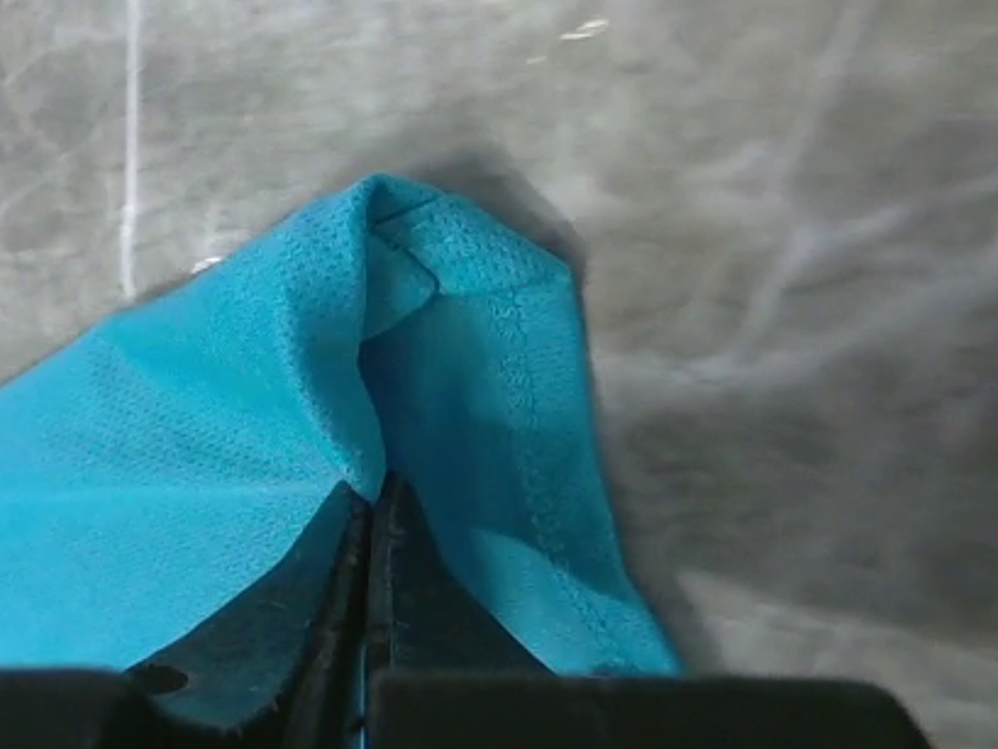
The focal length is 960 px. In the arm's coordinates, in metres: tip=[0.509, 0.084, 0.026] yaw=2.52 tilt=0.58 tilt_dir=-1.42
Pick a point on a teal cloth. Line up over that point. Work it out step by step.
Teal cloth: at (101, 501)
Spot straight below the gripper: (399, 473)
Offset right in the picture: about -0.064 m
Offset up in the picture: about -0.021 m
Picture right, in the arm's axes = (cos(yaw), sin(yaw)) = (cos(2.52), sin(2.52)) = (-0.813, 0.582)
Picture up, in the arm's axes = (-sin(yaw), cos(yaw)) = (-0.582, -0.813)
Move = offset right * picture right + offset up * picture up = -0.064 * (-0.813, 0.582) + (-0.021) * (-0.582, -0.813) = (0.064, -0.020) m
Target = tip + move = (0.509, 0.084) + (0.064, -0.020) = (0.573, 0.064) m
Distance to move = sqrt(0.064^2 + (-0.020)^2) = 0.067 m
Lined up to begin with (within 0.02 m)? 0.067 >= 0.02, so no
